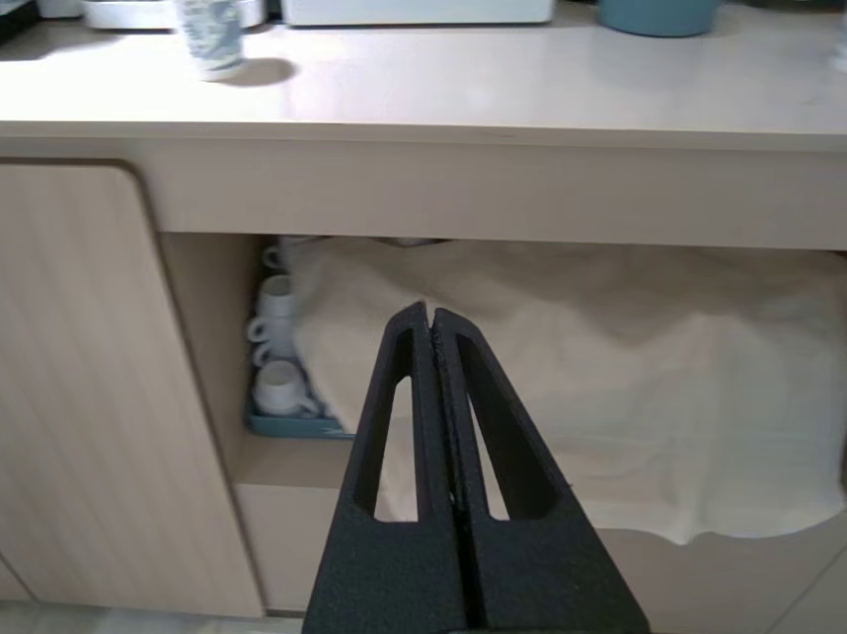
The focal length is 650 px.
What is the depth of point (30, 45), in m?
0.654
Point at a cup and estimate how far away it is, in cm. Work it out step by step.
Pixel: (279, 392)
Endpoints: (285, 415), (287, 361)
Apparent size = sqrt((287 - 285)**2 + (415 - 361)**2) = 54 px
True size ~ 7.4 cm
Depth = focal length * true size / apparent size = 650 * 7.4 / 54 = 89.1 cm
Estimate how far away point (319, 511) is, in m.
0.879
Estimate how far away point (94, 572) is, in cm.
102.1
